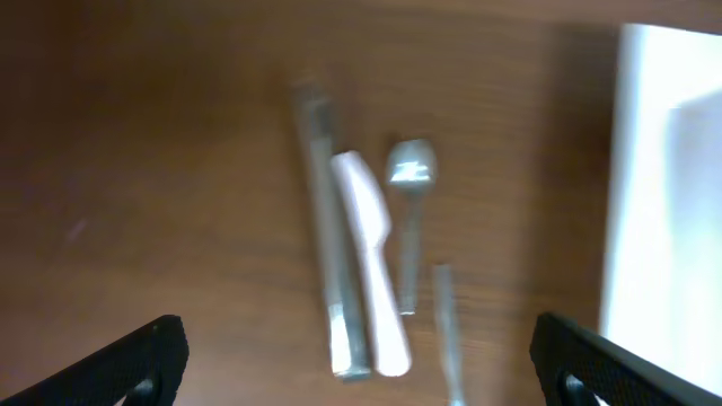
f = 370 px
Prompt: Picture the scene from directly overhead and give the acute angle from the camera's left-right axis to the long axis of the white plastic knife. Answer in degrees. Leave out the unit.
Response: 77

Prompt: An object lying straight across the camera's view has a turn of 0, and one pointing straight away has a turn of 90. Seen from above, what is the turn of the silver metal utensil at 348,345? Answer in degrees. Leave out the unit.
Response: 80

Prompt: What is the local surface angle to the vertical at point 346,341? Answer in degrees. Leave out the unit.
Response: 88

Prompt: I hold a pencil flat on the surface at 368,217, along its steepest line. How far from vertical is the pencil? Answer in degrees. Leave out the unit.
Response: 88

